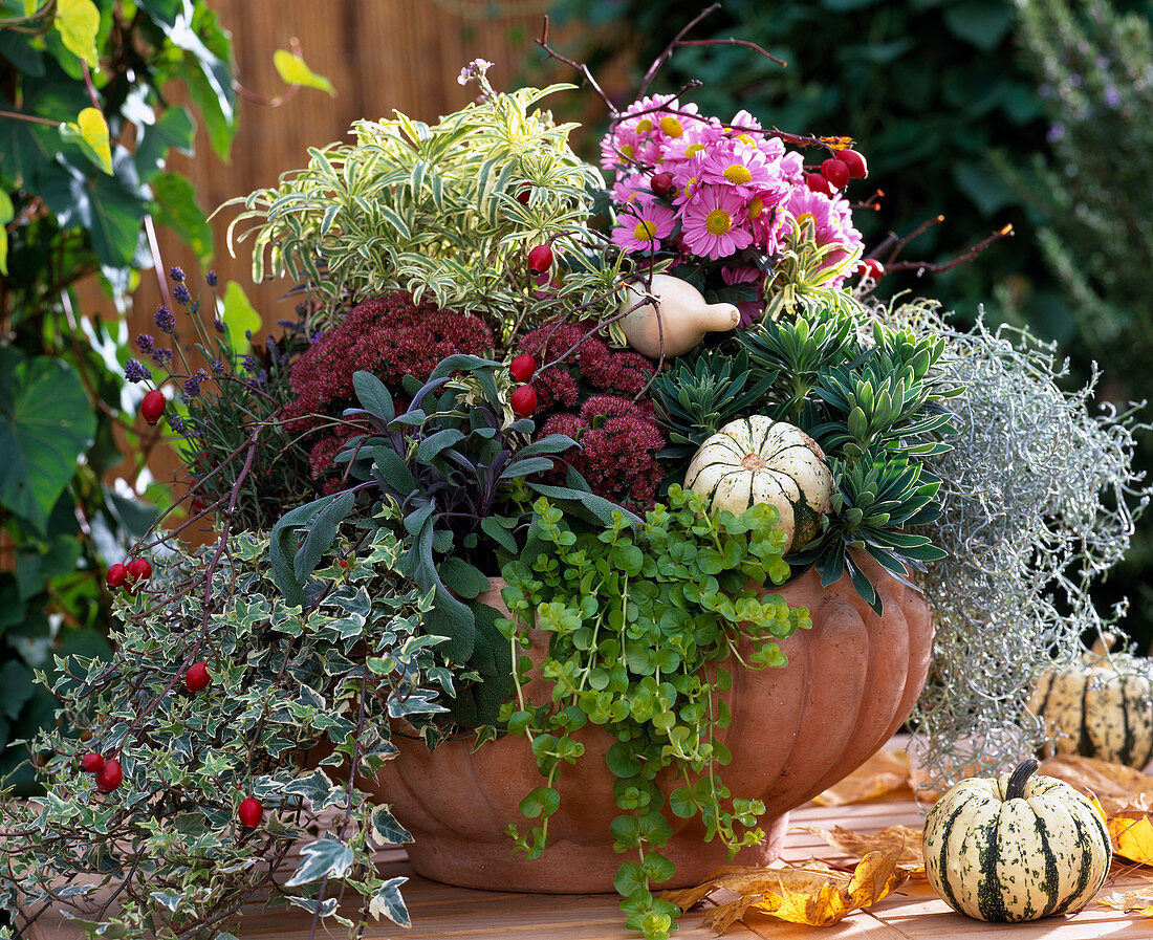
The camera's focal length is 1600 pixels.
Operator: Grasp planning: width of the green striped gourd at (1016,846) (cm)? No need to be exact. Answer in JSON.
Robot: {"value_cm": 11}
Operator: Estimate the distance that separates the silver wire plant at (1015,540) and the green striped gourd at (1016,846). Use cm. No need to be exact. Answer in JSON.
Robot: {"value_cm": 24}
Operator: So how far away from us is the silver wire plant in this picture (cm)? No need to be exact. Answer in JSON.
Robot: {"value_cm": 108}
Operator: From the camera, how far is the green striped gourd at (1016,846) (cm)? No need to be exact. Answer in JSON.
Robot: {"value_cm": 92}
